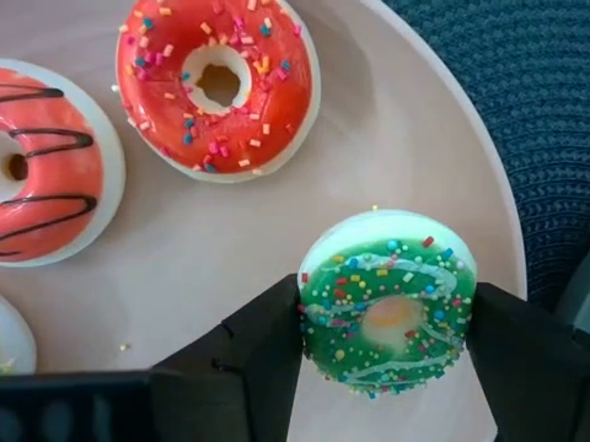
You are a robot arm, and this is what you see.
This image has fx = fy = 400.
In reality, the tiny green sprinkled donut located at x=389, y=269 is 3.8 centimeters wide.
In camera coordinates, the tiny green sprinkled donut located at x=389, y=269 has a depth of 8.3 centimeters.
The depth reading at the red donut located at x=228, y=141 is 8.7 centimeters.
